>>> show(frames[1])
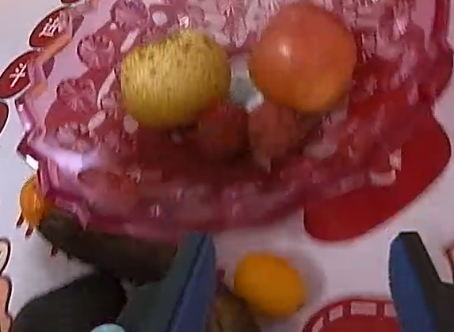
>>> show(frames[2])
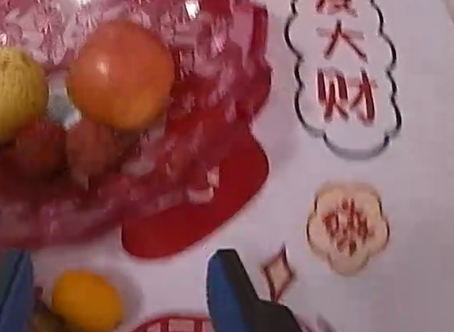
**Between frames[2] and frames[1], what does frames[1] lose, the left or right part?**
Right.

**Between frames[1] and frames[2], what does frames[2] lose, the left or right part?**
Left.

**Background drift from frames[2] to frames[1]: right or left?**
Right.

